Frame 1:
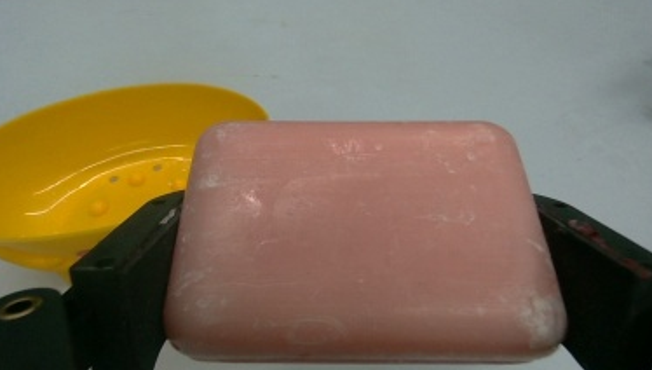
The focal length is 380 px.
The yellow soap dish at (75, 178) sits 168 mm from the camera.
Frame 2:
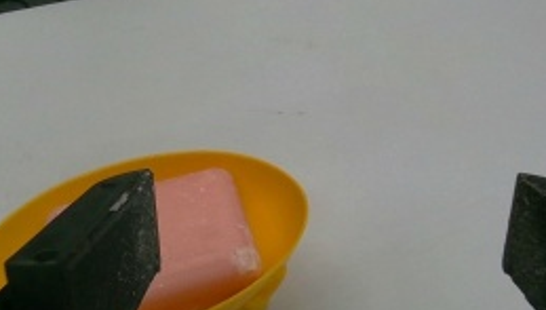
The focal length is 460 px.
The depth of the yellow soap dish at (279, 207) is 195 mm.
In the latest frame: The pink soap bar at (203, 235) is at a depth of 175 mm.
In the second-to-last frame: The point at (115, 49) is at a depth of 275 mm.
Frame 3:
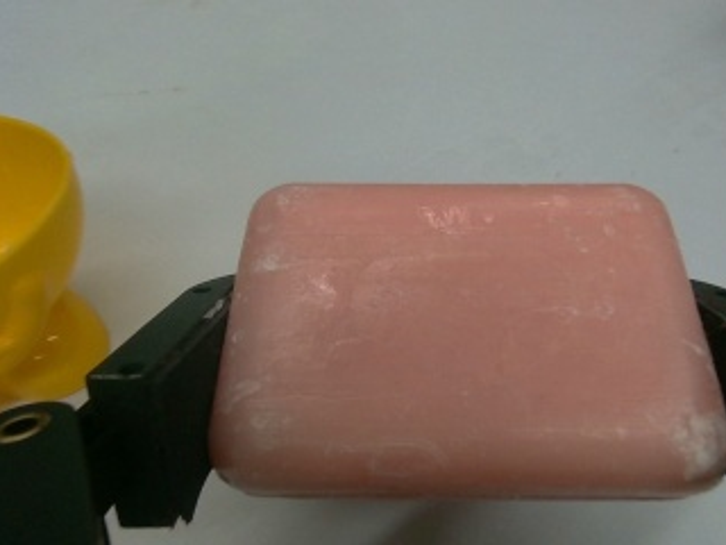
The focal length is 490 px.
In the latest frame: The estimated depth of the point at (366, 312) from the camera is 72 mm.
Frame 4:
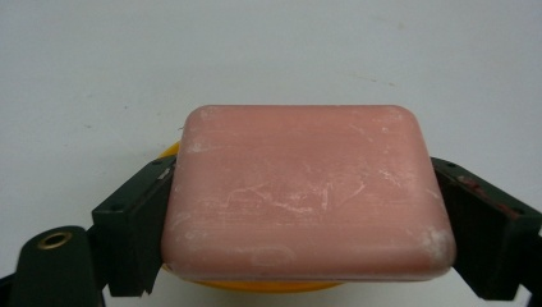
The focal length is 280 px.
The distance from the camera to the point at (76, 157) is 176 mm.
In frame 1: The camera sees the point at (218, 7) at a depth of 322 mm.
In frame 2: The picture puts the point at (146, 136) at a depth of 278 mm.
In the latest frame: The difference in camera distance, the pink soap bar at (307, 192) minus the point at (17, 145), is -107 mm.
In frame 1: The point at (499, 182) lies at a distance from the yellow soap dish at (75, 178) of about 175 mm.
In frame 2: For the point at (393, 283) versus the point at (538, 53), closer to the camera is the point at (393, 283).
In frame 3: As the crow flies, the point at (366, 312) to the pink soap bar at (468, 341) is 15 mm.
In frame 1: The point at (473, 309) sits 65 mm from the camera.
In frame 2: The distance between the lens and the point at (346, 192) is 254 mm.
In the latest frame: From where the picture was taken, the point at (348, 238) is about 65 mm away.
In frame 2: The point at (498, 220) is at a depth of 245 mm.
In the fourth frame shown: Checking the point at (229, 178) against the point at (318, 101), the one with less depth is the point at (229, 178).
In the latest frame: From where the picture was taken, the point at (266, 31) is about 234 mm away.
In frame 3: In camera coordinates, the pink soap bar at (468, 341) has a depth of 69 mm.
